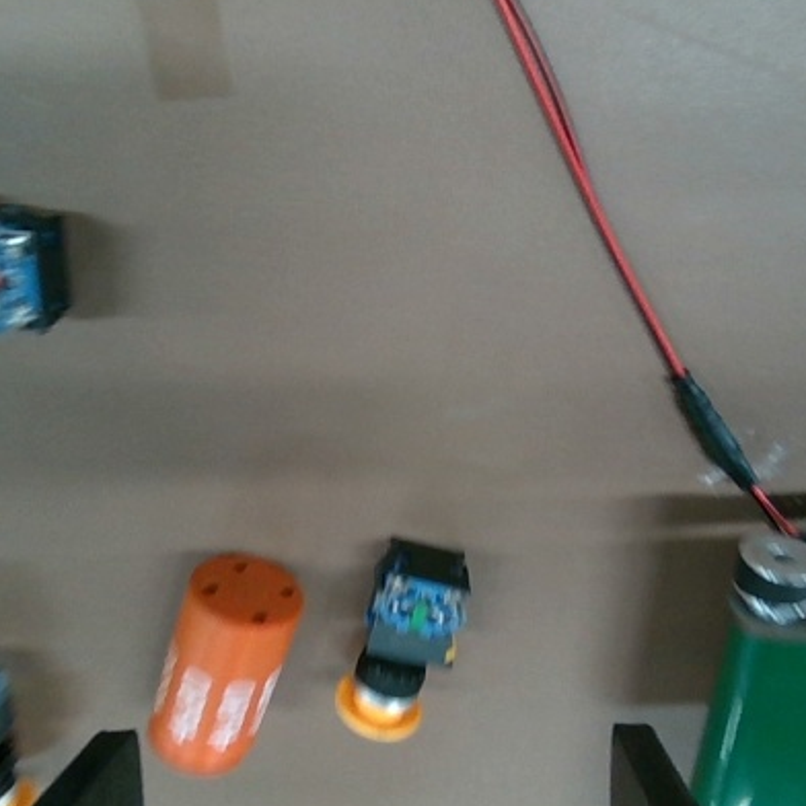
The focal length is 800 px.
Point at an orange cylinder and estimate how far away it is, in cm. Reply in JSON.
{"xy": [241, 613], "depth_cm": 30.0}
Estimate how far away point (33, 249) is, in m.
0.245
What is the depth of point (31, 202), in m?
0.260
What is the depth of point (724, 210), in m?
0.274
